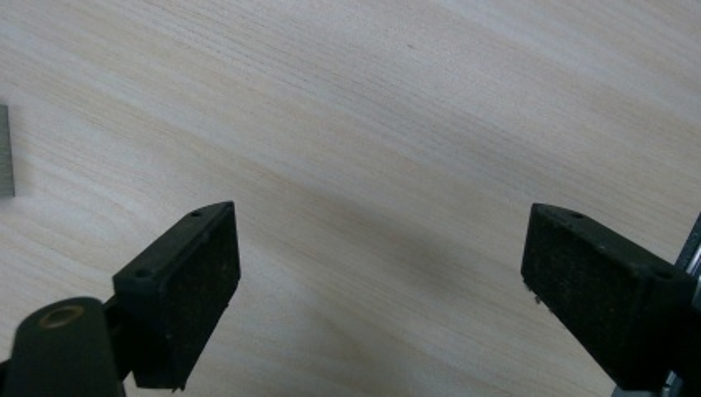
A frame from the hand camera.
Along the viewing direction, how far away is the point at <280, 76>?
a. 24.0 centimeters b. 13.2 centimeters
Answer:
b
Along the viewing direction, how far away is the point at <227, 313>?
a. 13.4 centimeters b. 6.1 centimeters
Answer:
a
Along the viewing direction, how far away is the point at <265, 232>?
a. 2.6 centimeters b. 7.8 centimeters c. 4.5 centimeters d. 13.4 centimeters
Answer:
d
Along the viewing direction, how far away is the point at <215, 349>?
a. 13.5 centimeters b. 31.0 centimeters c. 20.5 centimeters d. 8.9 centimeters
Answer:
a
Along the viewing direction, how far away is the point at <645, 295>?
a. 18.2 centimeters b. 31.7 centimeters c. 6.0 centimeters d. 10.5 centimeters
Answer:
c
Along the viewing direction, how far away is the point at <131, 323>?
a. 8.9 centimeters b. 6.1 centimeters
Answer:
b
